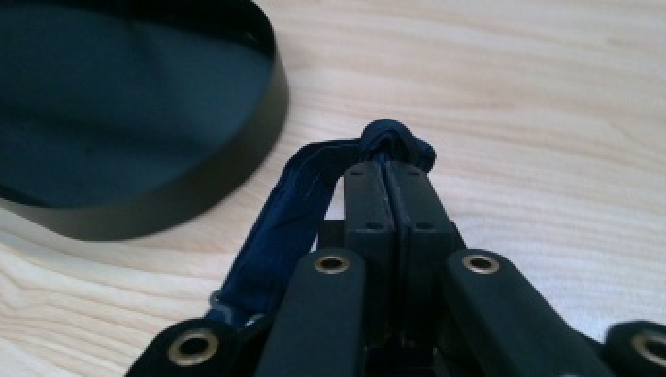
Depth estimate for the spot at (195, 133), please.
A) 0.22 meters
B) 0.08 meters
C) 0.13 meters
A
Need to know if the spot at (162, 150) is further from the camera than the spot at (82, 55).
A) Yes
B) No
B
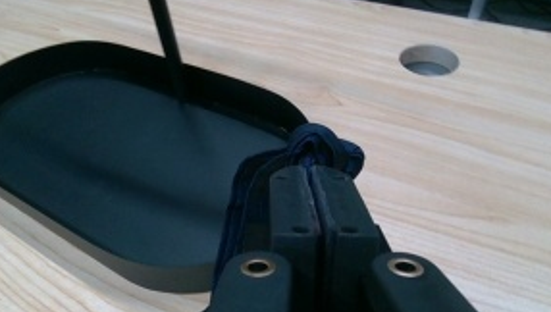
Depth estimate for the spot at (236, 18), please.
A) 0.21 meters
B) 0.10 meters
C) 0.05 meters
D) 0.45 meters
D
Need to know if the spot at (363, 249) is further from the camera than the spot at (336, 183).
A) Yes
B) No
B
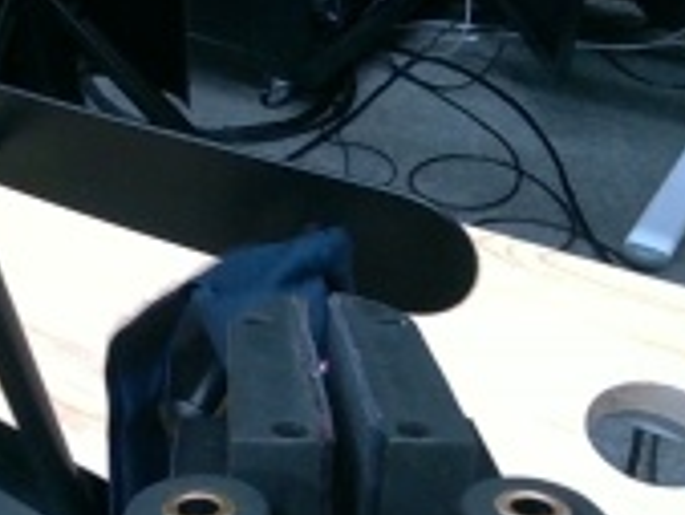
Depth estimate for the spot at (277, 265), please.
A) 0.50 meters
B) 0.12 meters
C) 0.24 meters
B
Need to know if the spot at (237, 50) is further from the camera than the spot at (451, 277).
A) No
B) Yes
B
